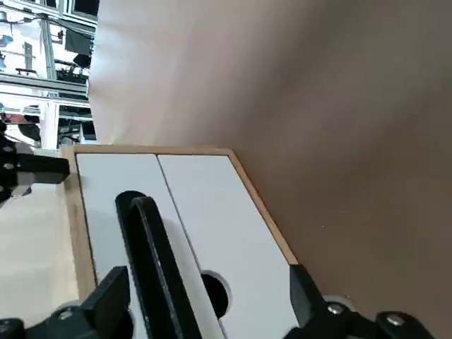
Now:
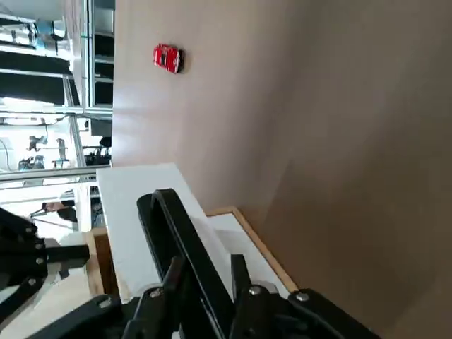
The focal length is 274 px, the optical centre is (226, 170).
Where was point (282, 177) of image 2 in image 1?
[297, 126]
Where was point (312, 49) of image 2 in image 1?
out of view
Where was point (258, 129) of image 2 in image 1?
[279, 68]
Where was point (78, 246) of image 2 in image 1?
[57, 159]
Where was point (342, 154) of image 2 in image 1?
[378, 111]
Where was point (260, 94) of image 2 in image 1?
[292, 27]
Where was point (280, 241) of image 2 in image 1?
[276, 194]
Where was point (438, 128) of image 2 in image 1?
out of view
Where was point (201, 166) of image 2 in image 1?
[199, 100]
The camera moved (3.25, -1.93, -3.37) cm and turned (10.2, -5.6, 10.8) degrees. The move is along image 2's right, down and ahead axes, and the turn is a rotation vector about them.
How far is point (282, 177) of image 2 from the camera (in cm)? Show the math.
Match in image 1: (297, 126)
Lens distortion: small
Corrected for the turn = (297, 126) rotated by (-10.2, 5.6, -10.8) degrees = (320, 159)
Parallax in x = 320 - 282 = 38 px
Pixels from centre = 320 - 226 = 94 px
Depth = (focal length * move right - pixels from centre * move ahead) / parallax = (274 * 3.25 - 94 * (-3.37)) / 38 = (890.5 - (-316.78)) / 38 = 1207.28 / 38 = 31.8 cm
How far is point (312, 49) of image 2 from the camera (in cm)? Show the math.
Match in image 1: out of view, so can't triangulate
Estimated depth: about 27.0 cm
